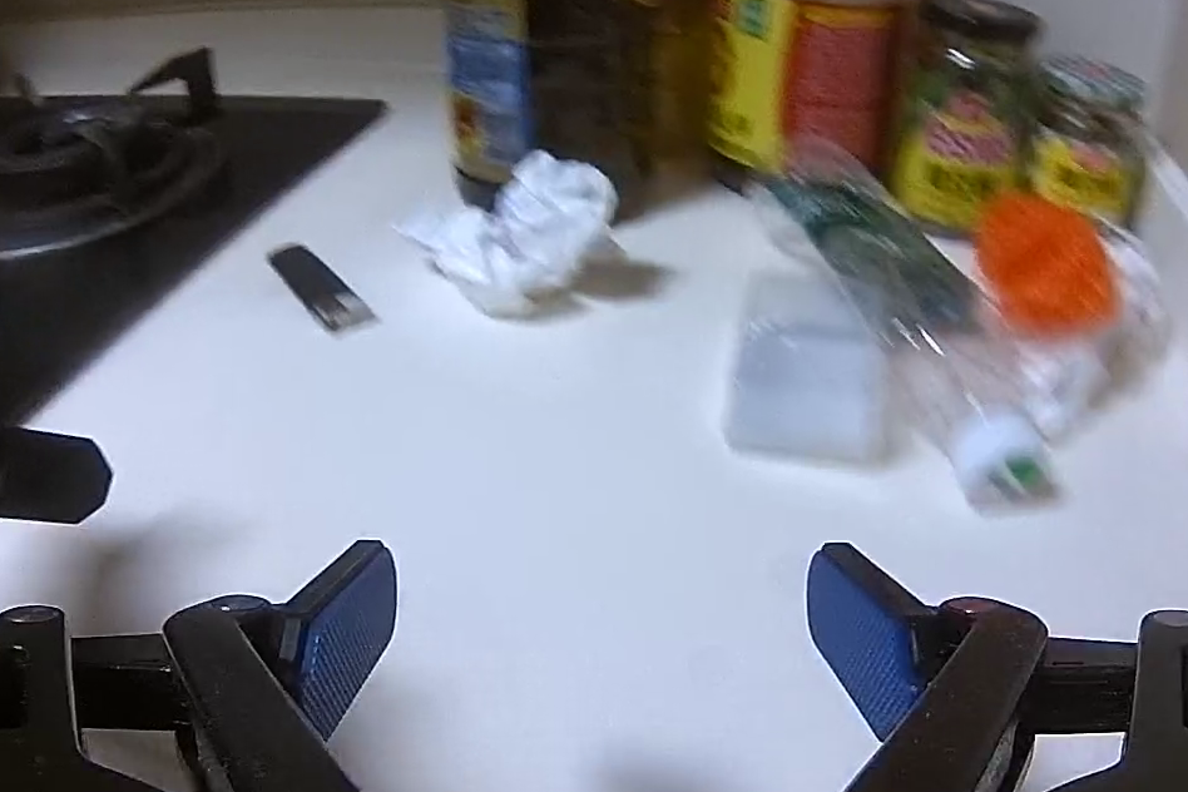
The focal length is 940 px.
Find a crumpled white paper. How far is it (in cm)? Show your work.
Location: (530, 232)
Endpoints: (449, 278), (608, 179)
Size in pixels = sqrt((608 - 449)**2 + (278 - 179)**2) = 187 px
Actual size ~ 8.2 cm
Distance = focal length * actual size / size in pixels = 940 * 8.2 / 187 = 41.2 cm
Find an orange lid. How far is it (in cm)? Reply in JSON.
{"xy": [1044, 263], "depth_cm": 33.3}
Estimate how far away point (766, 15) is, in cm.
45.9
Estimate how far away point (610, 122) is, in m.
0.463
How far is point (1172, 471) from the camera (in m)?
0.314
